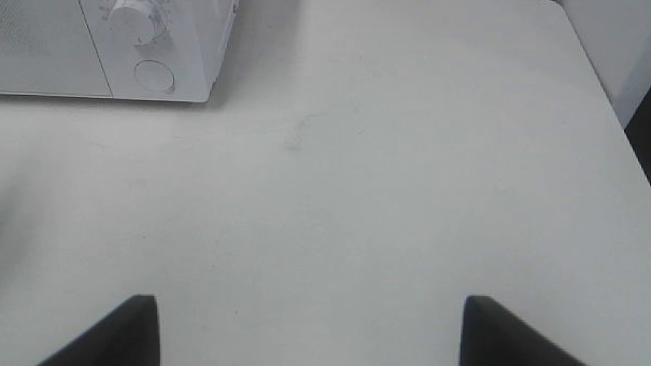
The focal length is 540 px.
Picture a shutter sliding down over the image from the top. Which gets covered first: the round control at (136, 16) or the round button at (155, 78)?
The round control.
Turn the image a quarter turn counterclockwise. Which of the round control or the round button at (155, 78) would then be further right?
The round button.
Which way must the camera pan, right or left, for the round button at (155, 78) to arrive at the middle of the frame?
Left.
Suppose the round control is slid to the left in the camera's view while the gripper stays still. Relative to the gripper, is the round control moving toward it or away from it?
Away from it.
